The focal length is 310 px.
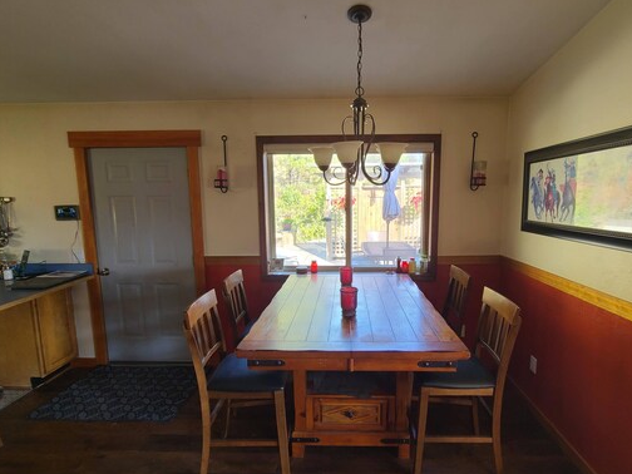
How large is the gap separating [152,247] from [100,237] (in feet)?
1.51

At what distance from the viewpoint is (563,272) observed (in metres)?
1.75

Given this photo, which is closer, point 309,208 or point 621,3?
point 621,3

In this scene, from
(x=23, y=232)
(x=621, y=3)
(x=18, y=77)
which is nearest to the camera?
(x=621, y=3)

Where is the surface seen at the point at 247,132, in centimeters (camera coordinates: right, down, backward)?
(-55, -88, -266)

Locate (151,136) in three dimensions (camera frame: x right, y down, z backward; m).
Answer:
(-1.35, -0.84, -2.69)

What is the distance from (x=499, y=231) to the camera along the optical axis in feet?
8.39

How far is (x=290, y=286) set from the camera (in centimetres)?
238

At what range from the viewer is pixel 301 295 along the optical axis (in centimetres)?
217

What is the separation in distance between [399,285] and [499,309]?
0.83 metres

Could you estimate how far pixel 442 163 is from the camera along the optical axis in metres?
2.54

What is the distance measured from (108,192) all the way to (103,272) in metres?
0.71

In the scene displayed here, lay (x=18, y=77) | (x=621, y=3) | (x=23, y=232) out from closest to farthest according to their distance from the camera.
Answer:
(x=621, y=3)
(x=18, y=77)
(x=23, y=232)

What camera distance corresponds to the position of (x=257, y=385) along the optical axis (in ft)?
5.34

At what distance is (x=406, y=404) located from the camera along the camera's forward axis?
1685 mm

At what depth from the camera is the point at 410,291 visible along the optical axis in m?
2.19

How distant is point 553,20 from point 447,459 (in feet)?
7.99

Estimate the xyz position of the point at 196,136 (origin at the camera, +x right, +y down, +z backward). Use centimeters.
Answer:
(-97, -84, -266)

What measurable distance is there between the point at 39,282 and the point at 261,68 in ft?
7.67

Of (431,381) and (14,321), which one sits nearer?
(431,381)

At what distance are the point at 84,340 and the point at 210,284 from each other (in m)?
1.27

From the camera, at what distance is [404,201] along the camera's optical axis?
2.72m
